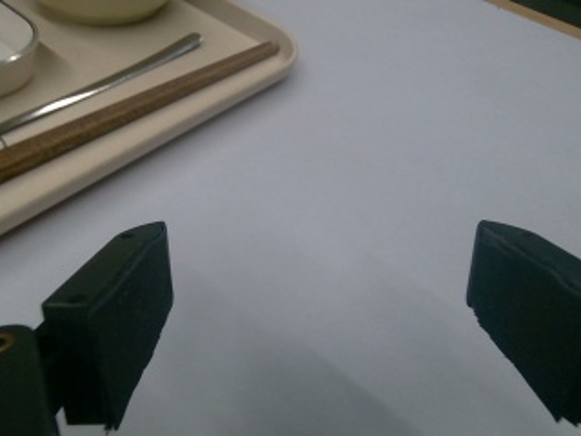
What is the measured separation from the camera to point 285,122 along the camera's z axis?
0.205 meters

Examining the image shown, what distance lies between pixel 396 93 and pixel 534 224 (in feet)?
0.354

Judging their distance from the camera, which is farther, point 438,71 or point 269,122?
point 438,71

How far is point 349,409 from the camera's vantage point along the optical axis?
0.399 feet

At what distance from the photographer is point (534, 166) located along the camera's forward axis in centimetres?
21.0

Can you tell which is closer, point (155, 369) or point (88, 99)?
point (155, 369)

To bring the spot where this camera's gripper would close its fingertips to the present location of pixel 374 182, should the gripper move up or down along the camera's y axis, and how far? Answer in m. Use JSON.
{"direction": "up", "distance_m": 0.023}

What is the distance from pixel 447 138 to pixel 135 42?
18.6 centimetres

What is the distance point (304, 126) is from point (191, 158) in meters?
0.063

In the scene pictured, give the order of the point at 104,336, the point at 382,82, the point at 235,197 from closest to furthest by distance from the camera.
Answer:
the point at 104,336
the point at 235,197
the point at 382,82

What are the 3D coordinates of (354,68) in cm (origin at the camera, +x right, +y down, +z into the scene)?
(4.1, -9.5, 25.1)

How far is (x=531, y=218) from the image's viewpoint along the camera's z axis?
18.6cm

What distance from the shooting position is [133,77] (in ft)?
0.673

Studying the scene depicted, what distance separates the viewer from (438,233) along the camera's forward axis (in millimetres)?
173

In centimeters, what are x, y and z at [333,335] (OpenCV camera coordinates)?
(1.5, 4.0, 13.6)

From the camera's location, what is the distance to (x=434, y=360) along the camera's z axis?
0.136 meters

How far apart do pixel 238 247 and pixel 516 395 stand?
4.28 inches

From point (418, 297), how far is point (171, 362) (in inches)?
3.62

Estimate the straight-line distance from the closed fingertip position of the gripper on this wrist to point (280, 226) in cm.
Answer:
5.1

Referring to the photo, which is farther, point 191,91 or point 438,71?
point 438,71

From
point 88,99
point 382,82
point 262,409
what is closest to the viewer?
point 262,409

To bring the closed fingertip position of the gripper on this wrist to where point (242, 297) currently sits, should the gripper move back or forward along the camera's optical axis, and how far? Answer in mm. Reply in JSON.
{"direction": "forward", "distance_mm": 27}

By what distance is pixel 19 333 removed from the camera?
61mm

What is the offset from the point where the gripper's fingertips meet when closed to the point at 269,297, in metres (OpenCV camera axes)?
(-0.015, 0.022, 0.029)

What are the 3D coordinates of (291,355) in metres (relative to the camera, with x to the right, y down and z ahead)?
(0.000, 0.045, 0.130)

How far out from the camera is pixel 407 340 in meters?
0.139

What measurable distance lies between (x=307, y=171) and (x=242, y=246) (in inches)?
2.09
